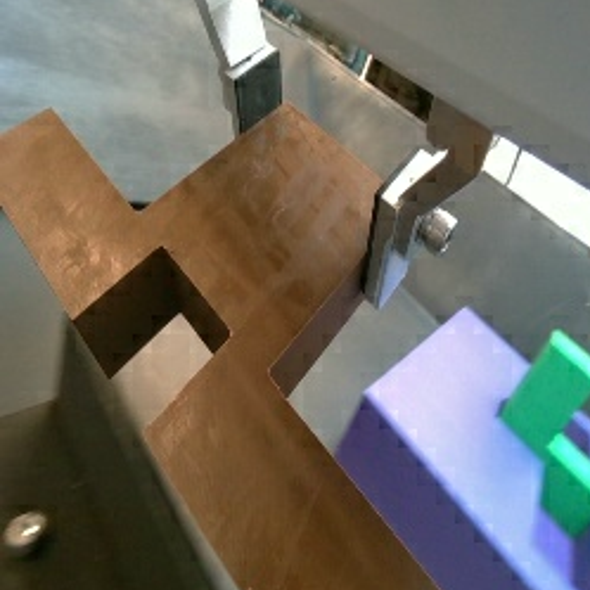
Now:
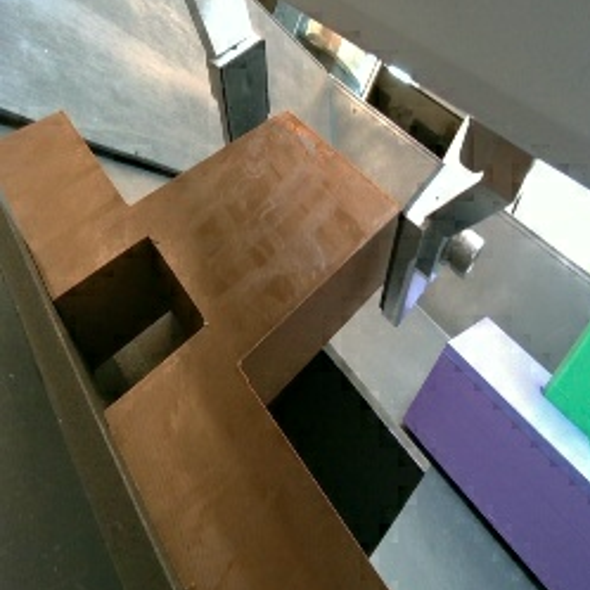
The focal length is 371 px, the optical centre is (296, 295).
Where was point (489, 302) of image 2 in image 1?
[477, 281]
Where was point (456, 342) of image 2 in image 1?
[384, 382]
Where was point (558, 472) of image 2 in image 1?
[477, 534]
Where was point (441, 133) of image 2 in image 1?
hidden
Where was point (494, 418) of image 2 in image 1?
[415, 471]
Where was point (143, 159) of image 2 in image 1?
hidden
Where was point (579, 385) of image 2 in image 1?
[536, 404]
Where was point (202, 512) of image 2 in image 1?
moved
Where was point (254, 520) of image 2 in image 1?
moved
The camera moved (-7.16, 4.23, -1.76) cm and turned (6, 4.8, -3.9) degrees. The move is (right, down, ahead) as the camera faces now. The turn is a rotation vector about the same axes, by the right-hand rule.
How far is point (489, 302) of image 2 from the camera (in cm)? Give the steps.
In image 1: (477, 281)
Lens distortion: small
Without the rotation = (477, 281) rotated by (-6, -4.8, 3.9) degrees = (440, 331)
Disparity in x = 440 - 489 = -49 px
Pixels from centre = 440 - 296 = 144 px
Depth = (focal length · move right - pixels from centre · move ahead) / disparity = (371 · (-7.16) - 144 · (-1.76)) / (-49) = (-2656.36 - (-253.44)) / (-49) = -2402.92 / (-49) = 49.0 cm
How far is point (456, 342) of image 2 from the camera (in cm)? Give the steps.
In image 1: (384, 382)
Lens distortion: small, but non-square pixels can throw off triangulation
Depth by eye ≈ 23.5 cm
